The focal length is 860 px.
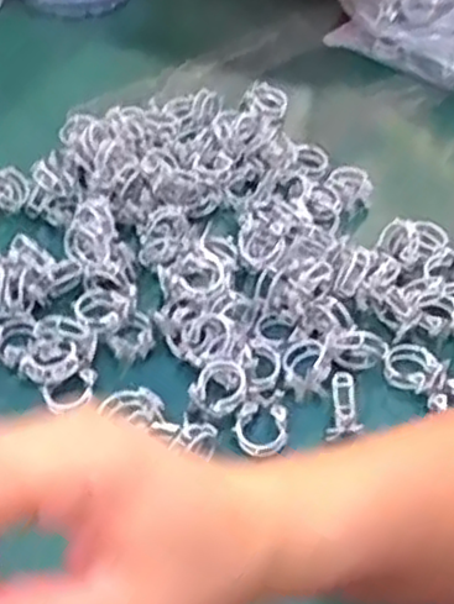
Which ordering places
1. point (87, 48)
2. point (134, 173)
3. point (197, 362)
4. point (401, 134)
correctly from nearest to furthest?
point (197, 362) → point (134, 173) → point (401, 134) → point (87, 48)

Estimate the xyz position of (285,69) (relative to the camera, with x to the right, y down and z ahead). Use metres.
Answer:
(0.044, -0.176, 0.650)

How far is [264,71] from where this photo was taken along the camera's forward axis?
0.651 metres

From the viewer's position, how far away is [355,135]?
601 mm

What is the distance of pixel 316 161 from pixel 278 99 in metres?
0.069

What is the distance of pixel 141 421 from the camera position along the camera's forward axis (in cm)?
41.6

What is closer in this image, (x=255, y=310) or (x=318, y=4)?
(x=255, y=310)

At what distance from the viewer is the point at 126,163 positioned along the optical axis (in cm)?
51.9

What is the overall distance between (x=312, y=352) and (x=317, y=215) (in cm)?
10.2

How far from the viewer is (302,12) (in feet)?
2.323

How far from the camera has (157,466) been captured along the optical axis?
9.40 inches

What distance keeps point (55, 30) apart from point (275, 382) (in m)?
0.388

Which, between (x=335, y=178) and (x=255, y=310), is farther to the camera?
(x=335, y=178)

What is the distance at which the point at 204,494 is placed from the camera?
0.797 ft

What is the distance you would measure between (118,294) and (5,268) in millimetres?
63

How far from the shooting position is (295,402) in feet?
1.430

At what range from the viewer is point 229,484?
0.826ft

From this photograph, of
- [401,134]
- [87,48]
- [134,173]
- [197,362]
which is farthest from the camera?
[87,48]

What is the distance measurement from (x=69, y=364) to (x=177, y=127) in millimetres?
208

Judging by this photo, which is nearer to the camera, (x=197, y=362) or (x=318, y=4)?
(x=197, y=362)

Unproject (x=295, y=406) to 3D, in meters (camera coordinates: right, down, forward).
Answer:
(0.035, 0.053, 0.436)

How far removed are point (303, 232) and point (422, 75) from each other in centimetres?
21.9

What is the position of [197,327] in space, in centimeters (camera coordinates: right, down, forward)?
(-1.6, 1.4, 45.2)
